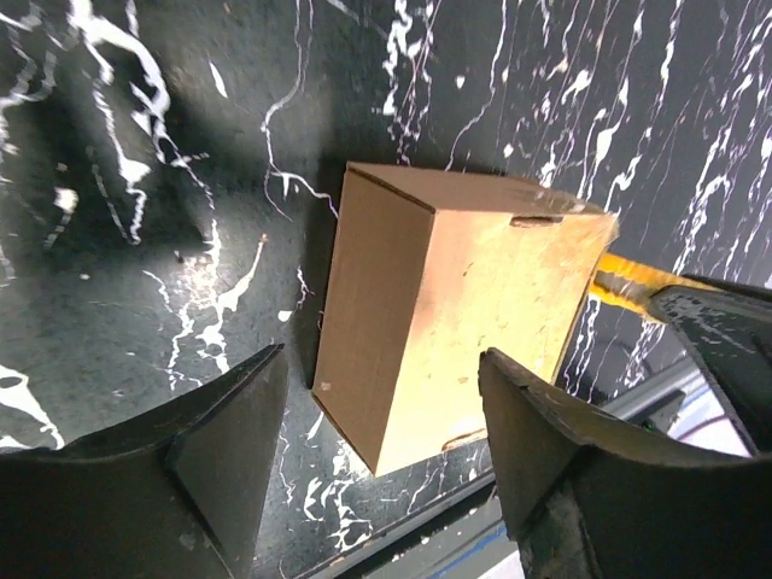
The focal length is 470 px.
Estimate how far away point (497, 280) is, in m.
0.177
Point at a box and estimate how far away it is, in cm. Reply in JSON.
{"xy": [456, 265], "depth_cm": 16.2}
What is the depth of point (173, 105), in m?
0.146
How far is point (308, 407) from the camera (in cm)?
23.7
